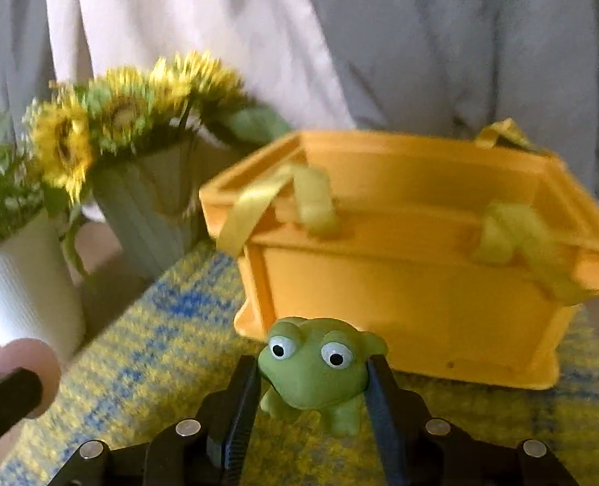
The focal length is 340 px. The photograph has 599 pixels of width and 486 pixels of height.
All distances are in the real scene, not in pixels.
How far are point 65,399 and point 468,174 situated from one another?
455 mm

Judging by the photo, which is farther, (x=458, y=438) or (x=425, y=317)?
(x=425, y=317)

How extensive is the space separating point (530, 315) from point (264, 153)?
258 millimetres

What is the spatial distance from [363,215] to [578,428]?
0.784 feet

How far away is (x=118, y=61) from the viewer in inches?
15.36

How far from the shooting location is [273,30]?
37.4 cm

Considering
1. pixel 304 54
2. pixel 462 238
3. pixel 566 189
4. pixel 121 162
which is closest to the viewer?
pixel 462 238

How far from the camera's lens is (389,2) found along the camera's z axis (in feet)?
0.866

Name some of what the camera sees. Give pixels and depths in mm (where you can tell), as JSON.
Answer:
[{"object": "orange box", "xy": [404, 309], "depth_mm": 224}, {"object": "green rubber frog", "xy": [317, 374], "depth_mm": 98}, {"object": "sponge", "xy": [25, 363]}]

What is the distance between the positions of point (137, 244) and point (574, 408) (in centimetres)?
47.9

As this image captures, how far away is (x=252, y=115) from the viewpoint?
0.384 meters

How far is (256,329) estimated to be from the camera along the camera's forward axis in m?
0.285

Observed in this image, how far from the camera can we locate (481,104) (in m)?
0.306

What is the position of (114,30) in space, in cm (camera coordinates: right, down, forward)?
(-27.2, -32.1, 36.7)

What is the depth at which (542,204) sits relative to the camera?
0.260 metres

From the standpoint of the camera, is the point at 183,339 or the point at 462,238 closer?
the point at 462,238

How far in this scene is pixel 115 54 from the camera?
1.264 feet

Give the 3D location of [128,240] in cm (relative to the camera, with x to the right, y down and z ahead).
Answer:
(-21.0, -0.6, 37.4)
